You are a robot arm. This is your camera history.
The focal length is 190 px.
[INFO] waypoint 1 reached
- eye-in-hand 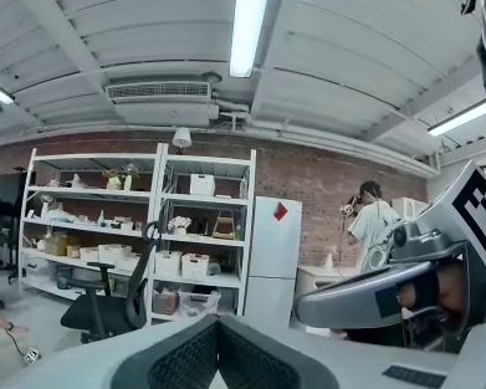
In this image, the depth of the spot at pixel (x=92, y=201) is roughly 7.4 feet.
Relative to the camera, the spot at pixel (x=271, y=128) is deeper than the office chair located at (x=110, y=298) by 4.5 feet.
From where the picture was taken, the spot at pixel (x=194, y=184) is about 6.6 feet away.
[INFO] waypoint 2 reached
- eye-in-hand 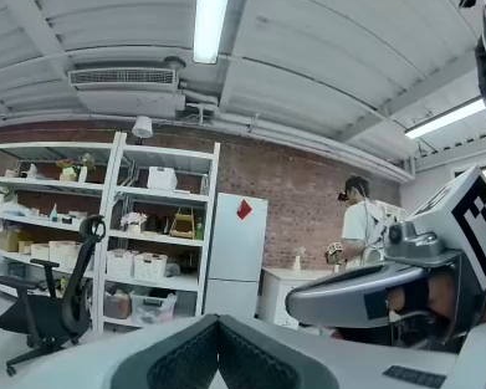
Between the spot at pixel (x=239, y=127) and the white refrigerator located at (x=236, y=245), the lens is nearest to the white refrigerator located at (x=236, y=245).
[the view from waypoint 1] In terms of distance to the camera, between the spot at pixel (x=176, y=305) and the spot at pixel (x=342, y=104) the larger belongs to the spot at pixel (x=342, y=104).
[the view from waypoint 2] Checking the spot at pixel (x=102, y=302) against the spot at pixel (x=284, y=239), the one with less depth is the spot at pixel (x=102, y=302).
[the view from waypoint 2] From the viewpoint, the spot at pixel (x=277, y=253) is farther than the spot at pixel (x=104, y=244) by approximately 3.7 feet.
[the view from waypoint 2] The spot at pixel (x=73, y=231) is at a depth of 5.8 feet.
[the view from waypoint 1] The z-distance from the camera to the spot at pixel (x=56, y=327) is 3.2 feet.
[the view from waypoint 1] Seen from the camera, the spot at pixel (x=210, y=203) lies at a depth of 6.5 feet.
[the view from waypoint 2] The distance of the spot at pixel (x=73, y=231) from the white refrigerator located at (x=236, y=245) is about 6.8 feet.
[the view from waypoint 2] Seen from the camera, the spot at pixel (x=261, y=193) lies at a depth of 8.7 feet.
